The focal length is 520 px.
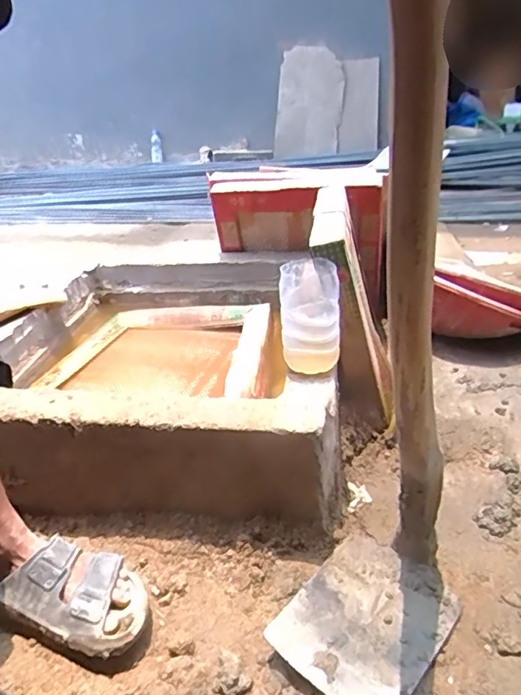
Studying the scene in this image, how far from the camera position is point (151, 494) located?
75.5 cm

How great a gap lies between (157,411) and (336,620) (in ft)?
1.14

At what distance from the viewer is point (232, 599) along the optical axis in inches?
26.69

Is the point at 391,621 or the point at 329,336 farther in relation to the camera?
the point at 329,336

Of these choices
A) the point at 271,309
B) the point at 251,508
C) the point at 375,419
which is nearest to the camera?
the point at 251,508

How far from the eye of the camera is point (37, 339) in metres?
1.13

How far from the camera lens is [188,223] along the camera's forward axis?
2.34 meters

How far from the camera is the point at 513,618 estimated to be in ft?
2.11

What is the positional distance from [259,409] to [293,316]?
0.465 ft

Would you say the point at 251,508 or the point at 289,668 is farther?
the point at 251,508

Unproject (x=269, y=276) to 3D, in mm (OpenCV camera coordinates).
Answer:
(22, -170, 1234)

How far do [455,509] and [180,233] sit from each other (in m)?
1.75

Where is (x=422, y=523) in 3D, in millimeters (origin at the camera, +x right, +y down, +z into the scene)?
(199, 216, 635)

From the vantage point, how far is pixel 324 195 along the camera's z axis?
3.765 feet

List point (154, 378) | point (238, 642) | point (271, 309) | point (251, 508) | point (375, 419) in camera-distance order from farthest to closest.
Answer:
point (271, 309) → point (154, 378) → point (375, 419) → point (251, 508) → point (238, 642)

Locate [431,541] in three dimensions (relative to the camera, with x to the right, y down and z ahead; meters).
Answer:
(0.231, 0.262, 0.696)

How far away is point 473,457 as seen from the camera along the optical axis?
0.93 meters

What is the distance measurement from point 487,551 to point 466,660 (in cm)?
18.4

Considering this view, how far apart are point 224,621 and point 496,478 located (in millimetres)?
521

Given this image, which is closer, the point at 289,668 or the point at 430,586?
the point at 289,668

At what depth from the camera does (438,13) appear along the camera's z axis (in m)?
0.28

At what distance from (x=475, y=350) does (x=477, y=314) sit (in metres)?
0.24

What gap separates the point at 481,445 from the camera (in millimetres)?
955
